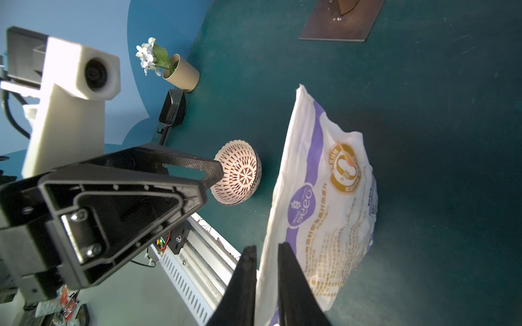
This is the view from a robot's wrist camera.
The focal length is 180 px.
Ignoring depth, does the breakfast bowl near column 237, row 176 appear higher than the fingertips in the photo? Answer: Yes.
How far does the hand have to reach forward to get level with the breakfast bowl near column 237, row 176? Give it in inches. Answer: Around 10.1 inches.
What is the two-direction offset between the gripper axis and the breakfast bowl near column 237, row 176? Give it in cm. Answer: Left by 4.9 centimetres, down by 11.4 centimetres.
